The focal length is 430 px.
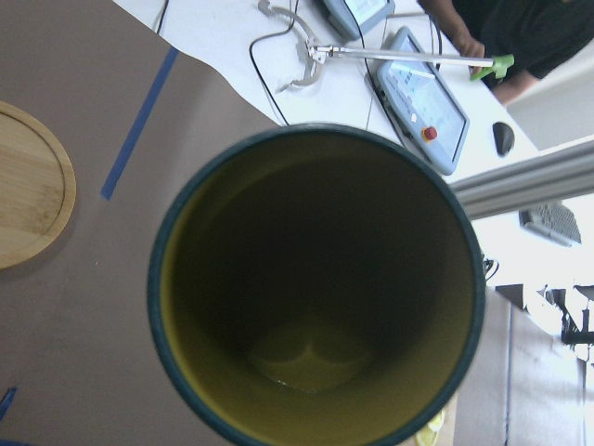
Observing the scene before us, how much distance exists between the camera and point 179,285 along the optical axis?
0.108 m

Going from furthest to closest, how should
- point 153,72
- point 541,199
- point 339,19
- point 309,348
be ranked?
point 339,19, point 541,199, point 153,72, point 309,348

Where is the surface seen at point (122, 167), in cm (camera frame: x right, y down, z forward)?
(-16.8, -5.6, 41.5)

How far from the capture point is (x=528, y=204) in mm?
533

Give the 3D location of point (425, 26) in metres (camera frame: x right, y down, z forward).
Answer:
(0.331, -0.514, 1.114)

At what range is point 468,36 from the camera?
1243 mm

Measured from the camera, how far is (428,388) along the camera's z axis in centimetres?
10.2

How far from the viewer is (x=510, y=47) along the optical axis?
142.0 centimetres

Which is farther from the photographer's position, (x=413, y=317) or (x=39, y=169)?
(x=39, y=169)

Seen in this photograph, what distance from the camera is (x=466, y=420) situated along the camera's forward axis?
0.709 metres

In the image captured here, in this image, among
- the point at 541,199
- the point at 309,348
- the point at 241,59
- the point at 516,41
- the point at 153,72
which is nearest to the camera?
the point at 309,348

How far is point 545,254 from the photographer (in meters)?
1.331

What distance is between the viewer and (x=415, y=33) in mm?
1067

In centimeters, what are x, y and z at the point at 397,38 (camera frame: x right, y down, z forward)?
(22.7, -42.3, 97.8)

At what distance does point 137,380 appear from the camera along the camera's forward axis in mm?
383

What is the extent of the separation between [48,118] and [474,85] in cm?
117.6

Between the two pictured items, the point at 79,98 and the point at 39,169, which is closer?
the point at 39,169

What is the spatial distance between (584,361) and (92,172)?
125.8 cm

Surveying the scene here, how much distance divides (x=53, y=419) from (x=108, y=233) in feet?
0.512

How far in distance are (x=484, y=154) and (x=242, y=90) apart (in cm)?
80.6

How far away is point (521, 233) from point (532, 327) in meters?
0.374

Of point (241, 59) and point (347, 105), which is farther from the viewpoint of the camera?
point (347, 105)

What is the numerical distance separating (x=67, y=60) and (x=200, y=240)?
37.4 cm
